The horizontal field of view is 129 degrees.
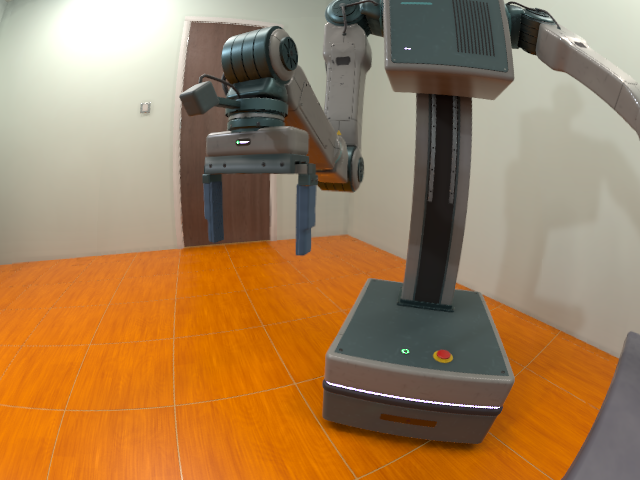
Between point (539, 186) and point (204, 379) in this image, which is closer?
point (204, 379)

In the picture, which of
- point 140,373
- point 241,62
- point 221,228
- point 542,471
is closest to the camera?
point 241,62

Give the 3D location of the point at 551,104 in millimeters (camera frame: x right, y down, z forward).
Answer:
(1132, -662, 946)

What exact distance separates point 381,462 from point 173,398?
620 millimetres

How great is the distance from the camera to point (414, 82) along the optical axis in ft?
1.899

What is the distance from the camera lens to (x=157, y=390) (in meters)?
0.708

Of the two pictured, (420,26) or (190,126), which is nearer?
(420,26)

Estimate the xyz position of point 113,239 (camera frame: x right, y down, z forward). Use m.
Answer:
(-1.728, -0.004, 1.938)

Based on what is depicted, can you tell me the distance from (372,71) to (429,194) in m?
2.035

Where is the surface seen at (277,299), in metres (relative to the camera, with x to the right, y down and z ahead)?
(-0.218, 0.305, 1.420)

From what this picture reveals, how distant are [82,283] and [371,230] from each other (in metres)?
2.323

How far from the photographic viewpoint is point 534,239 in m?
1.158

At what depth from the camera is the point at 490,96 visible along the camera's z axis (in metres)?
0.569

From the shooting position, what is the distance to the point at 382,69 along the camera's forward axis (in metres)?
2.085

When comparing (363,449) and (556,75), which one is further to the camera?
(556,75)

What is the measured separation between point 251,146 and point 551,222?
1435 mm

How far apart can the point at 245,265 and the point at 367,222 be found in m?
1.197

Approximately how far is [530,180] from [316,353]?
1.312 meters

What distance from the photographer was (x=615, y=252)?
0.751m

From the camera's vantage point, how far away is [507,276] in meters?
1.321

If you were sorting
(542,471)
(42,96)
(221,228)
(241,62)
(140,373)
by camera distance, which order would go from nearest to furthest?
1. (241,62)
2. (221,228)
3. (542,471)
4. (140,373)
5. (42,96)

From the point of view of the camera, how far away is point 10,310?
0.871 meters

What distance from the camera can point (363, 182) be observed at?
255.1 centimetres
